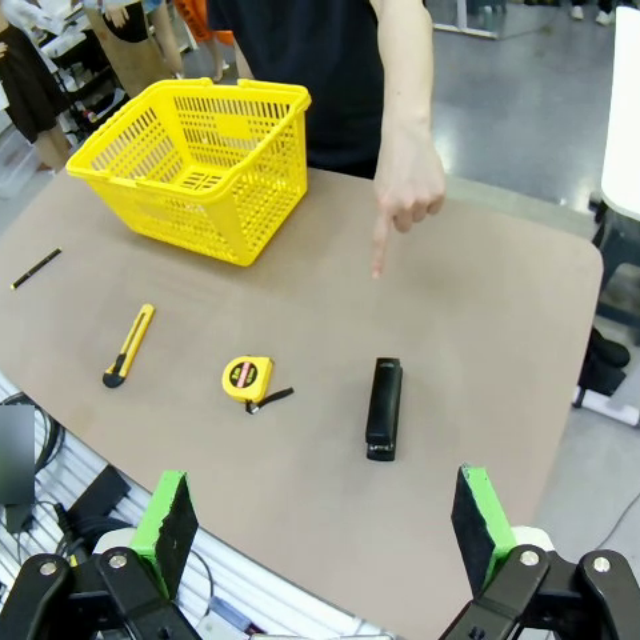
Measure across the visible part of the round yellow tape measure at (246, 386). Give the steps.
Physical size ~ 6.3 cm
Opposite edges: (232, 397), (273, 369)
Size in pixels = sqrt((273 - 232)**2 + (397 - 369)**2) = 50 px
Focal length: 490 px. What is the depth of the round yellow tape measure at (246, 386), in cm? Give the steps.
Depth = focal length * physical size / size in pixels = 490 * 6.3 / 50 = 61.7 cm
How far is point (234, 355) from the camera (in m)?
0.657
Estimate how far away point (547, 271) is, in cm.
63.3
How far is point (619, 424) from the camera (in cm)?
135.6
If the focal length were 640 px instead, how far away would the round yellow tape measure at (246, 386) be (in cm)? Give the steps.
Depth = focal length * physical size / size in pixels = 640 * 6.3 / 50 = 80.6 cm
